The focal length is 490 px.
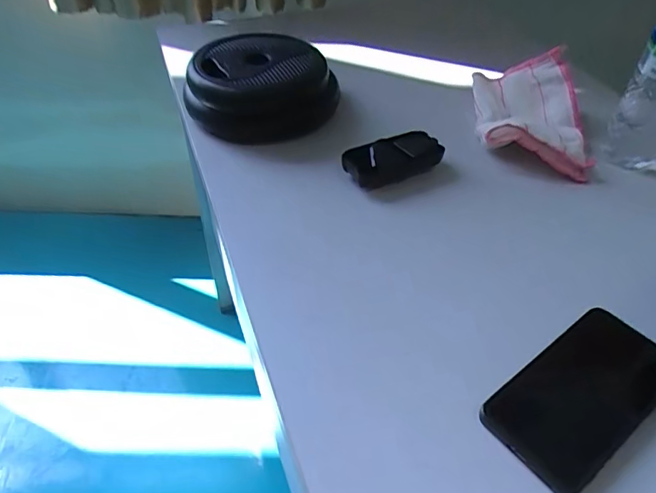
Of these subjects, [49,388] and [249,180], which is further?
[49,388]

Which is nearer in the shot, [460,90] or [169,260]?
[460,90]

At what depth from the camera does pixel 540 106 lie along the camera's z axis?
61.9 centimetres

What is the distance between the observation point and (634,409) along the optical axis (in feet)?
1.122

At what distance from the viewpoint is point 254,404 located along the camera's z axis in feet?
3.820

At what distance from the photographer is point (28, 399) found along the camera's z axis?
3.800 ft

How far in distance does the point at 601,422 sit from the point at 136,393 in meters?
1.053

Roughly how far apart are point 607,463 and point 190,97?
52.7 cm

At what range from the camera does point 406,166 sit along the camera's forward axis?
1.752 ft

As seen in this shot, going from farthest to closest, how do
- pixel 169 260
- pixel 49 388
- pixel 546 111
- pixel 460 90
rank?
pixel 169 260
pixel 49 388
pixel 460 90
pixel 546 111

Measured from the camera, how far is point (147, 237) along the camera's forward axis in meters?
1.547

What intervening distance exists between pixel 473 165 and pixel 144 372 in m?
0.937

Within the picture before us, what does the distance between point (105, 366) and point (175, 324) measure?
19.7 centimetres

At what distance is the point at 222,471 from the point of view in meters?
1.014

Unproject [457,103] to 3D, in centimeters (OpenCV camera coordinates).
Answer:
(19.0, -20.9, 71.7)

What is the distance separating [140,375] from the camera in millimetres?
1162

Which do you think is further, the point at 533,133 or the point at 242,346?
the point at 242,346

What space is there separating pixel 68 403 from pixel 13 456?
0.150m

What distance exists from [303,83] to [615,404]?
1.442ft

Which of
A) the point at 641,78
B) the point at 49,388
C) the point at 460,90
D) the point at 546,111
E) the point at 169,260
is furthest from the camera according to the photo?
the point at 169,260

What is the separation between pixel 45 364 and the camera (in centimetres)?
117.2

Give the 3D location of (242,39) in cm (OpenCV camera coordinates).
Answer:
(-10.6, -25.4, 59.5)

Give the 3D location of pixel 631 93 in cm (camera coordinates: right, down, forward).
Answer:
(33.0, -16.6, 53.6)
